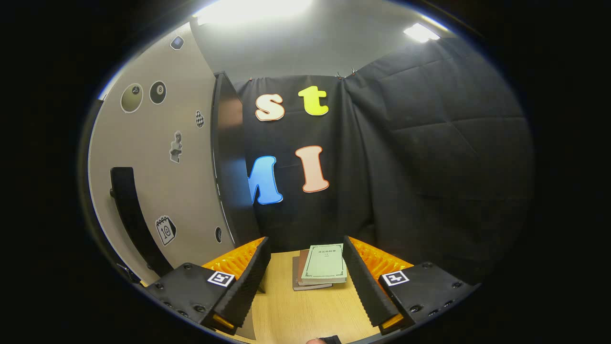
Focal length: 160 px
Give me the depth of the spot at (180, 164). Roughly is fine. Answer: 19 centimeters.
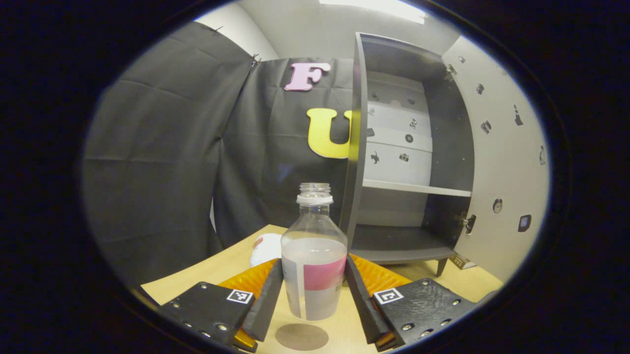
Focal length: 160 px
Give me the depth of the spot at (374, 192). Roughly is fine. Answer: 62 centimeters.
